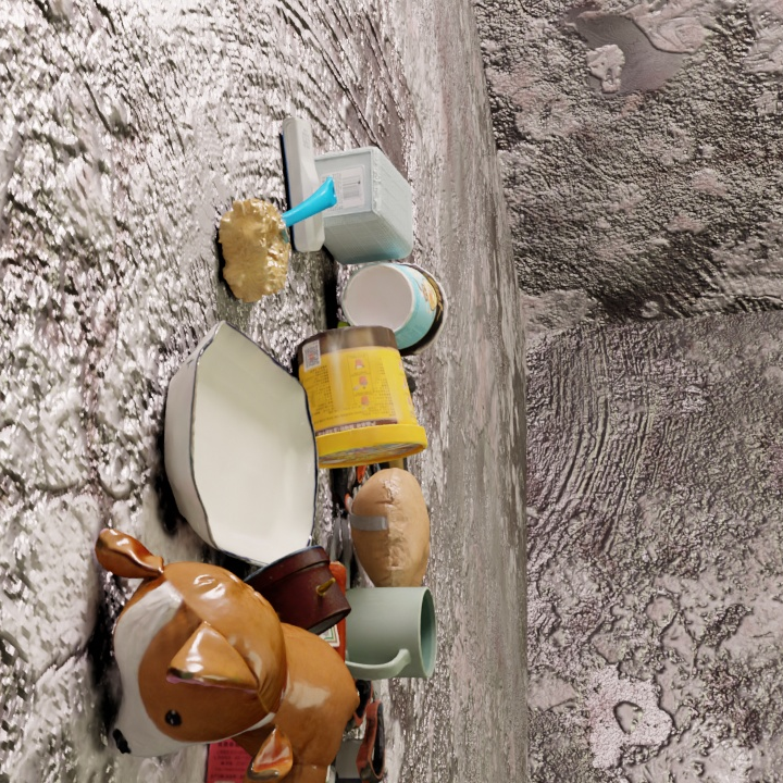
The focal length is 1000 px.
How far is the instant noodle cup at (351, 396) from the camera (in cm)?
92.5
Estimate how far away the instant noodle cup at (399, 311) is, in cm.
108.6
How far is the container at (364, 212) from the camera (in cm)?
103.9
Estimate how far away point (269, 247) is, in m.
0.837
